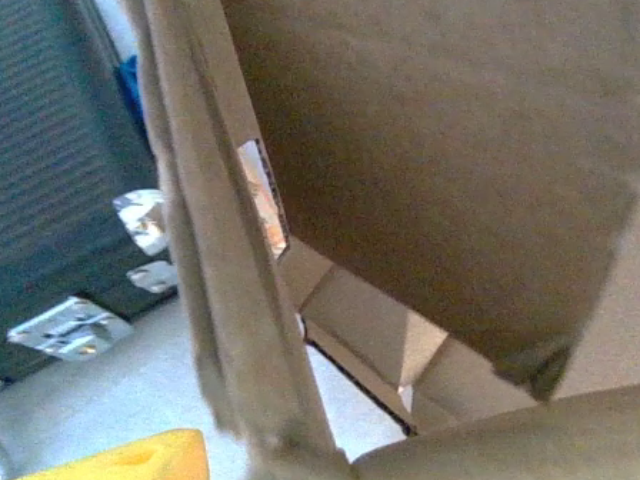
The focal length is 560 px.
What's the distance from my viewpoint to the spot at (150, 206)? Reply in plain English. -> Estimated at 0.180 metres.
Report the depth value at the spot at (30, 336). Reply in plain English. -> About 0.188 metres.
Please report the distance between the lens and the spot at (37, 59). Reply in plain English. -> 0.207 metres or so.
Tell me if the spot at (119, 235) is nearer to the camera than 0.4 metres. Reply YES or NO. -> YES.
distance from camera to the spot at (422, 409)? Reply in plain English. -> About 0.200 metres from the camera.
For this image, determine the depth of the spot at (407, 355). Reply in plain English. -> Around 0.207 metres.
